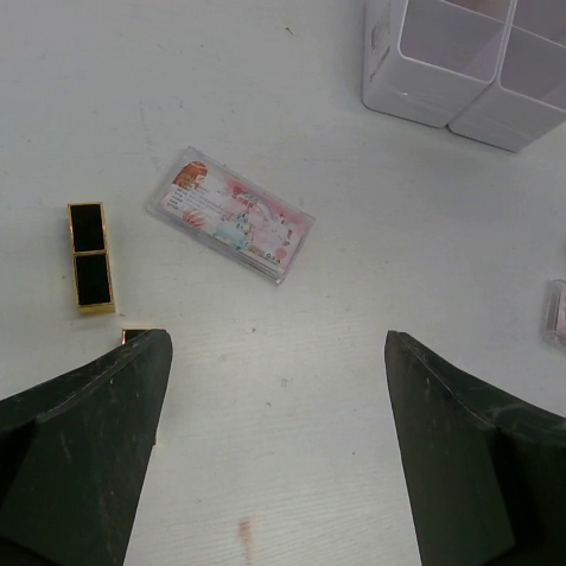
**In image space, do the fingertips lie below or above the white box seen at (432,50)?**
In the picture, the fingertips are below the white box seen at (432,50).

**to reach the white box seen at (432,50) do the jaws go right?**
yes

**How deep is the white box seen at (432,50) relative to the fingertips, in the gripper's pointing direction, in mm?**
358 mm along the approach axis.

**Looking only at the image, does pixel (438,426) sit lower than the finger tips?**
Yes.

